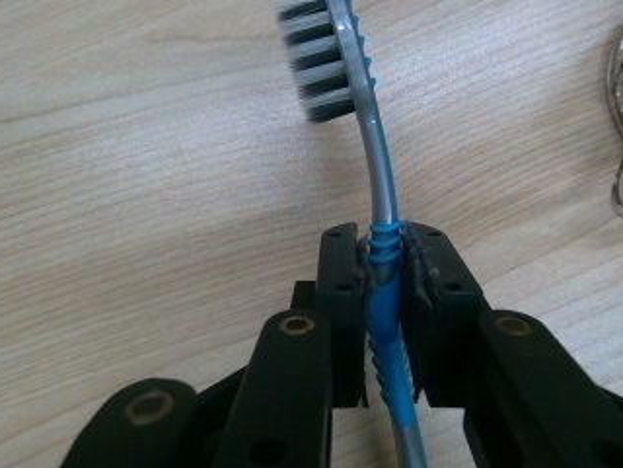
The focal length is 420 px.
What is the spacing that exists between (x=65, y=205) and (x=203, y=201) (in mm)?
43

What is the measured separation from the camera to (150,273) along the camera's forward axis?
133 millimetres

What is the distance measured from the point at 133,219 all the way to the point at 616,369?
15.6 centimetres

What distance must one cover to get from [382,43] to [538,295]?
93mm

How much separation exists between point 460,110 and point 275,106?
0.058 metres

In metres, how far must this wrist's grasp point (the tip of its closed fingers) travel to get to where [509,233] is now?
0.048

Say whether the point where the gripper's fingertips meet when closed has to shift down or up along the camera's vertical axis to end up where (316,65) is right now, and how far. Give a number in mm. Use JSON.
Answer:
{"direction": "up", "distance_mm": 44}

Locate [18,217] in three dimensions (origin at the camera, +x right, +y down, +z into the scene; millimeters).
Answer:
(-90, -5, 136)

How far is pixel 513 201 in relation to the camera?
0.420 feet

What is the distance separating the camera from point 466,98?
13.1cm

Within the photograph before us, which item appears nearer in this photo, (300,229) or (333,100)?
(333,100)

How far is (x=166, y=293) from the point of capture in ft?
0.434

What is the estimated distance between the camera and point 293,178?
0.132 metres

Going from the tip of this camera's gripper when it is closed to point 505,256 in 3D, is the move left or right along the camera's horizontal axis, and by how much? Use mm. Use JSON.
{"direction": "right", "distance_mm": 43}

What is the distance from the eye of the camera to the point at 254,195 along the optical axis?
13.2 cm

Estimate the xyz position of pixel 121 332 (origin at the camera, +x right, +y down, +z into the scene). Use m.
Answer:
(-0.058, 0.030, 0.132)

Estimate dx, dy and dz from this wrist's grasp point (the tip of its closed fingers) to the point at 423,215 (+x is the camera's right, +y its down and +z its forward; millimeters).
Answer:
(18, -13, 17)

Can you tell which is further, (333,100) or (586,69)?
(586,69)

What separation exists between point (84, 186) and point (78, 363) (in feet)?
0.178

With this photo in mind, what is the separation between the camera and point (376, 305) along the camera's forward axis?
0.313ft

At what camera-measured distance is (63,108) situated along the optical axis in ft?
0.450

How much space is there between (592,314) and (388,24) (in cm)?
11.2

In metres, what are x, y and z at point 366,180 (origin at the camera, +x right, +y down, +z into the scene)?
(0.017, -0.017, 0.131)

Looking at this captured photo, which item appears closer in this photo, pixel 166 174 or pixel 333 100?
pixel 333 100

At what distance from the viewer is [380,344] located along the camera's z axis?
0.096m
